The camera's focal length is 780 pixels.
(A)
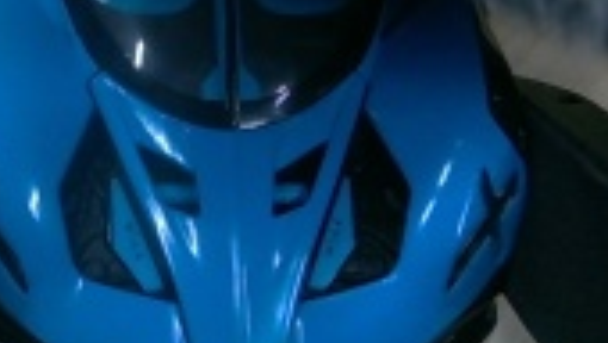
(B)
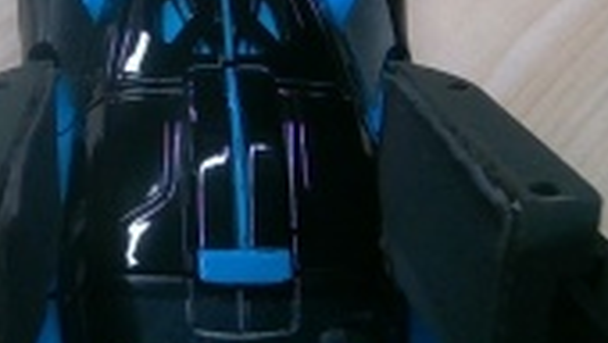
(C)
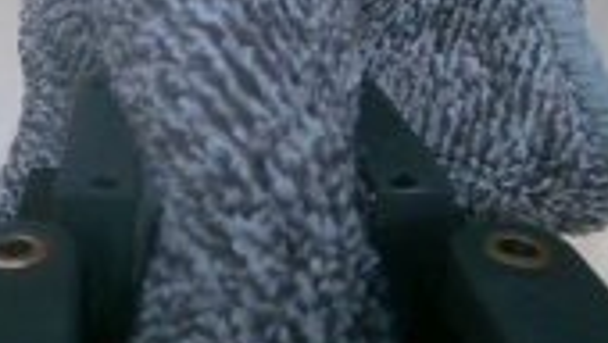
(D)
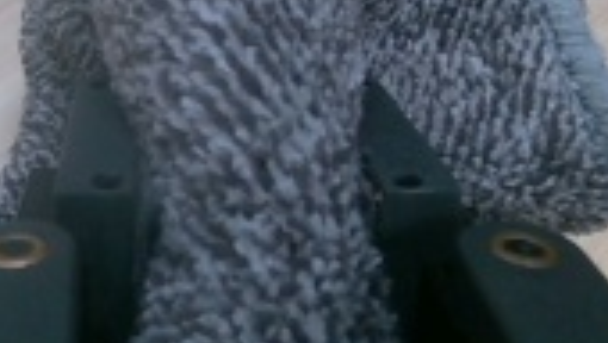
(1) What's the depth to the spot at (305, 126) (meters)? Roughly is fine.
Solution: Estimated at 0.07 m.
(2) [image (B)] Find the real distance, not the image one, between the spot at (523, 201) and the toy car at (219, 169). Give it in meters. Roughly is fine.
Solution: Just about 0.03 m.
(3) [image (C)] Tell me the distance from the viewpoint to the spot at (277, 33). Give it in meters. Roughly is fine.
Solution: 0.08 m from the camera.
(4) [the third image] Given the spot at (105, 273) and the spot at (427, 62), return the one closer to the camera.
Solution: Closer: the spot at (105, 273)
